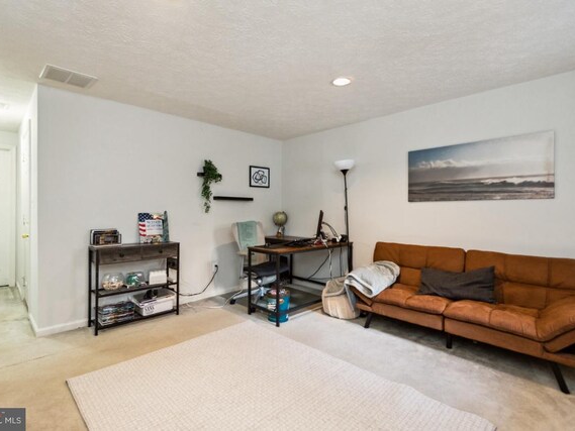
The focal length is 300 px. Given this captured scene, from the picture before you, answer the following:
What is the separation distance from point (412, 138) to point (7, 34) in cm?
373

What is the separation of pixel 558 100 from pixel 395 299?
2.25m

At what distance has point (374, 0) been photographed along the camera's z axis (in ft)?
5.56

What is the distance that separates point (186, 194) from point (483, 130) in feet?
11.2

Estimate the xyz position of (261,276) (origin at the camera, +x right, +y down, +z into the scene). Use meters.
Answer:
(-0.32, 0.72, 3.57)

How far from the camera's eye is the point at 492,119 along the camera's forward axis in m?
3.01

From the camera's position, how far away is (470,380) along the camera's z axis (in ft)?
7.17

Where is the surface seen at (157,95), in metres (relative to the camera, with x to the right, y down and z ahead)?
(-1.34, -1.23, 3.04)

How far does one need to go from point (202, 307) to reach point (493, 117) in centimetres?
379

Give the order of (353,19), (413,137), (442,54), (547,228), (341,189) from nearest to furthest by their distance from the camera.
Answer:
(353,19), (442,54), (547,228), (413,137), (341,189)

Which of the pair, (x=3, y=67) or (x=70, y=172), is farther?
(x=70, y=172)

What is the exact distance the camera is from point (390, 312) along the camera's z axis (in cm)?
293

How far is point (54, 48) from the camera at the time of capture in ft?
7.02

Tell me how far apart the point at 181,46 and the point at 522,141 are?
10.1ft

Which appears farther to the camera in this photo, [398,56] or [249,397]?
[398,56]

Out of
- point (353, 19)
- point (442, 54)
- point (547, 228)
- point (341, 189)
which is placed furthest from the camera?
point (341, 189)

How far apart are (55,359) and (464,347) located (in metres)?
3.43

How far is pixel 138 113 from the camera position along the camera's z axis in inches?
134

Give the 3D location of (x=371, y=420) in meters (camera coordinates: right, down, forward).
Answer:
(0.48, 1.17, 1.73)

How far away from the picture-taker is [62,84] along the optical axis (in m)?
2.73

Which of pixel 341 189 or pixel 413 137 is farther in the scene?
pixel 341 189

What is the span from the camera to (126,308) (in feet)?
10.2

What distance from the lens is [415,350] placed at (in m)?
2.62
